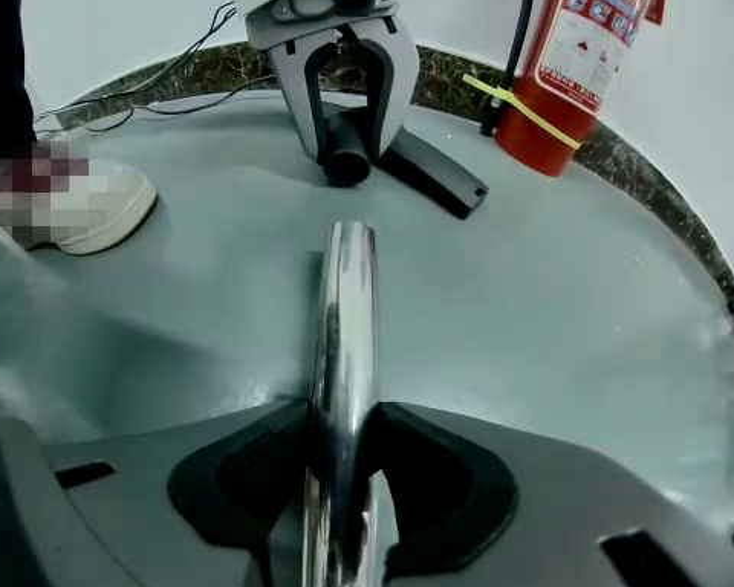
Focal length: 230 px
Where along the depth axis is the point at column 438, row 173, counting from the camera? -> 197mm
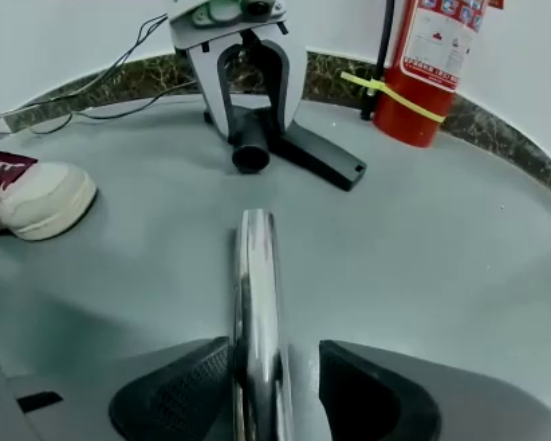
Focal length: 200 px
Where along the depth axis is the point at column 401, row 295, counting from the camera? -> 150mm
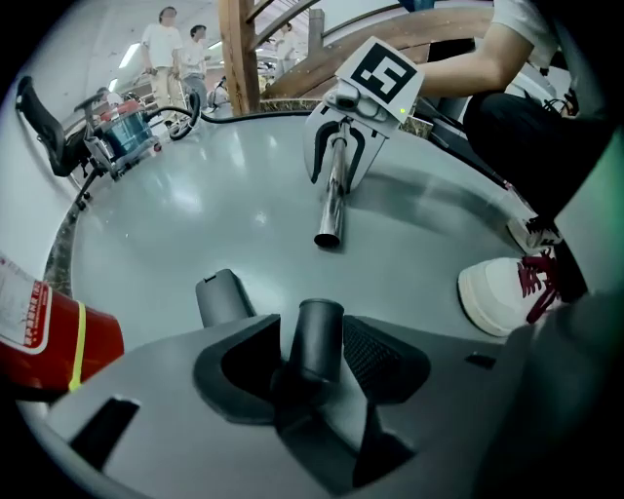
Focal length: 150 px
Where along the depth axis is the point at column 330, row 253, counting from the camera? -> 183mm
